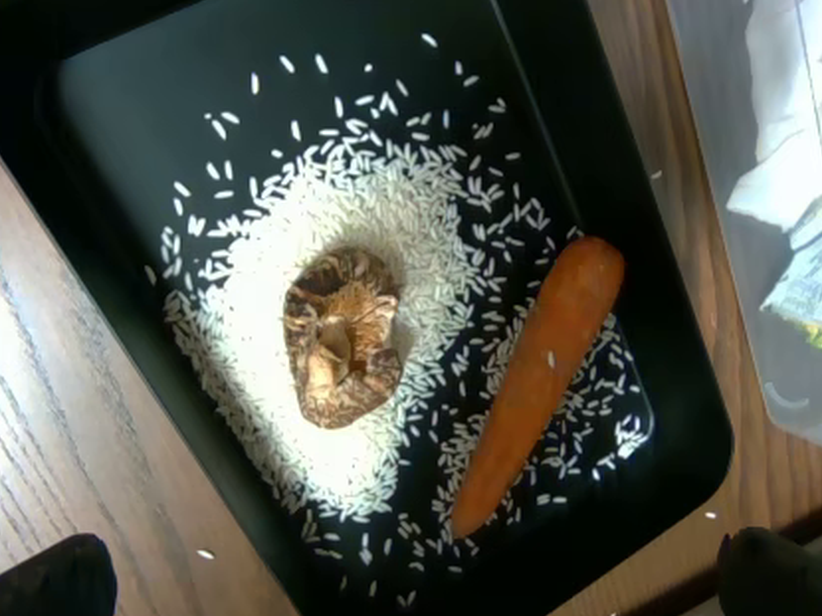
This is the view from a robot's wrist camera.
If you stood beside the camera facing the same way as the lens, which side is the carrot at [569, 309] on, right or left?
[A] right [B] left
Answer: A
Suppose two copies of the carrot at [569, 309] slid sideways at the same speed in opposite directions. Which way, left or right, is the one that exits the photo last going?
[A] left [B] right
Answer: A
